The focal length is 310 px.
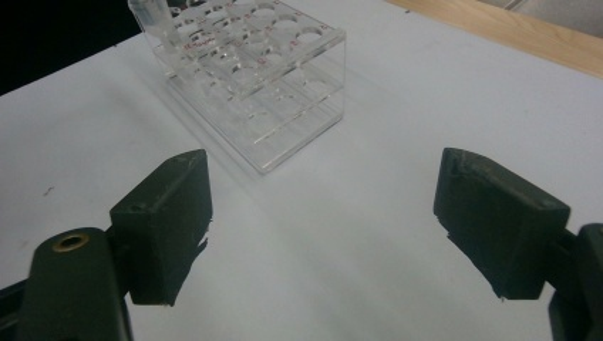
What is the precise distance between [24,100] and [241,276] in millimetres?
280

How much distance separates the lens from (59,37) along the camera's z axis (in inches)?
14.83

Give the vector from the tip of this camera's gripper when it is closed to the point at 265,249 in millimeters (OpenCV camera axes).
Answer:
(-30, 41, 72)

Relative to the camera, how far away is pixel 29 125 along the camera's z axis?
265 millimetres

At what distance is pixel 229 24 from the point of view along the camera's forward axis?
0.675ft

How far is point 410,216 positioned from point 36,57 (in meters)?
0.456

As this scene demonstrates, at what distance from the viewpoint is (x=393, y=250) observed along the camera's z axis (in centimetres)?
17.8

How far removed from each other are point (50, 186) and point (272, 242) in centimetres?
17.3

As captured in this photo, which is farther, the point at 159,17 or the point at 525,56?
the point at 525,56

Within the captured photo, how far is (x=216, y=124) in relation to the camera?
249 mm

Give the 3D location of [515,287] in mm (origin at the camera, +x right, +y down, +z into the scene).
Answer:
(51, 28, 74)

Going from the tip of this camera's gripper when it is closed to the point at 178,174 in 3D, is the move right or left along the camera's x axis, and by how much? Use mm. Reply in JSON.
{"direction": "left", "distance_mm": 41}

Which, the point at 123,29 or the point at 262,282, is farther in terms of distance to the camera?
the point at 123,29

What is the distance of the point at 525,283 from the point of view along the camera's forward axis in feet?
0.239

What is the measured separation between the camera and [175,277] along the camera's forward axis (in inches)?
2.94

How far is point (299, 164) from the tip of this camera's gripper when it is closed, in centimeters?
10.8

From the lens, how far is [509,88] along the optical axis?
0.247 meters

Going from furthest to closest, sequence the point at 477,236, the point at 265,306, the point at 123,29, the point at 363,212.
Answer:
the point at 123,29, the point at 363,212, the point at 265,306, the point at 477,236

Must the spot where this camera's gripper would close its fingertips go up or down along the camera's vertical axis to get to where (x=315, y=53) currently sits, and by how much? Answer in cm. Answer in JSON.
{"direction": "up", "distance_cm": 7.4}

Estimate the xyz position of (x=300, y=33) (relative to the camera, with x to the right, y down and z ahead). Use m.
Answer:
(0.000, -0.085, 0.192)

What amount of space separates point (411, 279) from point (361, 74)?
0.178m

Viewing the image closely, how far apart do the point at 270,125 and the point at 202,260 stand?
0.107 meters

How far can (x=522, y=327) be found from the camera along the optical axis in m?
0.150

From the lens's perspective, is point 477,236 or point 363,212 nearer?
point 477,236

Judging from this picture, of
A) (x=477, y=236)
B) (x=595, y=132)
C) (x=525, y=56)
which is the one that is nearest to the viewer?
(x=477, y=236)

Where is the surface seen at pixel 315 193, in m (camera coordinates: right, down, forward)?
(0.009, 0.016, 0.205)

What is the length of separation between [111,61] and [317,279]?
302mm
